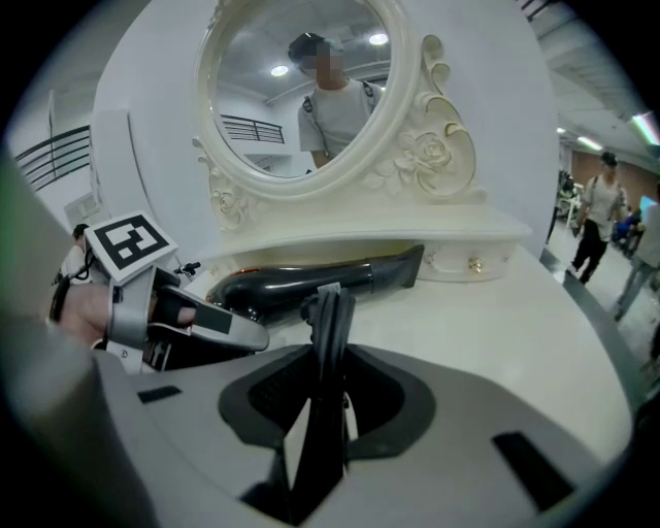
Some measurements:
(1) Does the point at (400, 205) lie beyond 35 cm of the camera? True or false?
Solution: False.
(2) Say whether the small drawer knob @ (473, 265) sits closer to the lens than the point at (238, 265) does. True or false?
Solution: True.
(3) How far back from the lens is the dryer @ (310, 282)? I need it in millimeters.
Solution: Estimated at 167 mm.
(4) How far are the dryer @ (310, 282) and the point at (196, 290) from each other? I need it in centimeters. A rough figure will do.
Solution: Just about 46 cm.
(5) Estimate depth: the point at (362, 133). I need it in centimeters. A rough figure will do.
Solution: I'd estimate 22 cm.
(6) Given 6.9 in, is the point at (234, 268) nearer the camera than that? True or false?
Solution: False.
